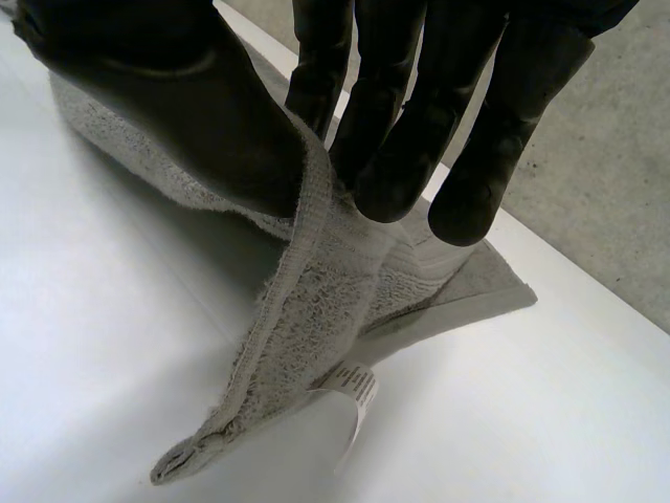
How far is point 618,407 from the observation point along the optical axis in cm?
34.1

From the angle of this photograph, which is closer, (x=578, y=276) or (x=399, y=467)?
(x=399, y=467)

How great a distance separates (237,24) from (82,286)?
785 mm

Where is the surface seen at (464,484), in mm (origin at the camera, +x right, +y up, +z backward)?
(70, -124, -214)

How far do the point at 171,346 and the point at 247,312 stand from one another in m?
0.044

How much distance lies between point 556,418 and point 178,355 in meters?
0.261

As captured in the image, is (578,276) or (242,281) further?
(578,276)

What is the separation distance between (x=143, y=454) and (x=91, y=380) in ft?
0.120

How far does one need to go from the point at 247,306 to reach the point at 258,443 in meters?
0.072

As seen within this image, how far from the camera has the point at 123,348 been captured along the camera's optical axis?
178 mm

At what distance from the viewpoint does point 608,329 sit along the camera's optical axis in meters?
0.463

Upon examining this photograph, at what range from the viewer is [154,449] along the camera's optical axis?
155 mm

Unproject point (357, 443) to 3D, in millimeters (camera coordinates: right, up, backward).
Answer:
(13, -97, -203)

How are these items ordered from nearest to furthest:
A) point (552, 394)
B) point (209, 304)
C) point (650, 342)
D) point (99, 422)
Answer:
point (99, 422) → point (209, 304) → point (552, 394) → point (650, 342)

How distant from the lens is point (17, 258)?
7.40 inches

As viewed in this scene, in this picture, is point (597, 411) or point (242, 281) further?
point (597, 411)

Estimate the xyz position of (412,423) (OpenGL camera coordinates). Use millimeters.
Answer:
(45, -98, -228)

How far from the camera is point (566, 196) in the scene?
0.585m

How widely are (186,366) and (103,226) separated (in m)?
0.095

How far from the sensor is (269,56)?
0.744 meters

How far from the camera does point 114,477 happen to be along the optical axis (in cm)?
14.4

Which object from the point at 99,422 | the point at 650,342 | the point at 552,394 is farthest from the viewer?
the point at 650,342

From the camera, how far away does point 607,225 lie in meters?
0.563
